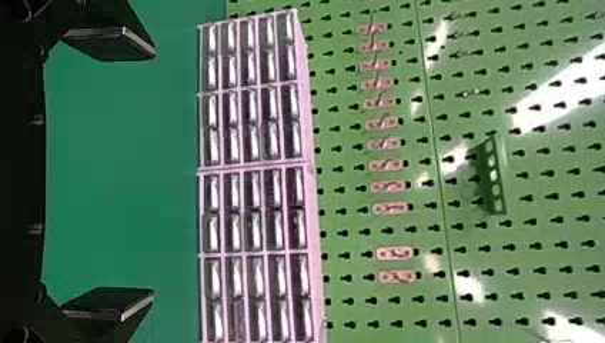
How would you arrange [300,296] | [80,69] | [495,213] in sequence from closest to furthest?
[80,69]
[300,296]
[495,213]

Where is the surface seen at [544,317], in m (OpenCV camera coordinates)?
(0.483, 0.288, 0.612)

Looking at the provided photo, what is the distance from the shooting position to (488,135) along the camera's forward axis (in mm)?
688

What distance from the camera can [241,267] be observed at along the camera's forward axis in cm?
57.5

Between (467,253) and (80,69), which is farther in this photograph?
(467,253)

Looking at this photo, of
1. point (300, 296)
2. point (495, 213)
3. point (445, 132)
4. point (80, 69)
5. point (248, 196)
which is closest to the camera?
point (80, 69)

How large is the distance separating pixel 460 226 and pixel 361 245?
0.22m

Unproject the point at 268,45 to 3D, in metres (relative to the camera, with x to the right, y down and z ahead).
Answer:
(-0.072, -0.267, 0.634)

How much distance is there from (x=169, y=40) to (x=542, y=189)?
81.0 cm

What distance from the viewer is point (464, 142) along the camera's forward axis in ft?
2.27

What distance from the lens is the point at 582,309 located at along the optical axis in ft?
1.99

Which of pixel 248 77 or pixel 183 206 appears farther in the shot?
pixel 248 77

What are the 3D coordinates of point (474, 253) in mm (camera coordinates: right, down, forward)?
(364, 169, 653)

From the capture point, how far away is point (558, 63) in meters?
0.68

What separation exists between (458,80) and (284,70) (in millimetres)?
410

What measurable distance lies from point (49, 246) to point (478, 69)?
84.3 cm

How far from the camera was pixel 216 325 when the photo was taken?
56.5 cm

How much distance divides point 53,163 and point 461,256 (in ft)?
2.35

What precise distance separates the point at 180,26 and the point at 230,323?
0.58m

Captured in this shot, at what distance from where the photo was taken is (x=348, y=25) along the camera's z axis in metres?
0.78

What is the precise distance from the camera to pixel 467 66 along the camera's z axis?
28.21 inches

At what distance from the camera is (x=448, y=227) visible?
2.197 feet

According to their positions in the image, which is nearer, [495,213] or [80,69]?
[80,69]
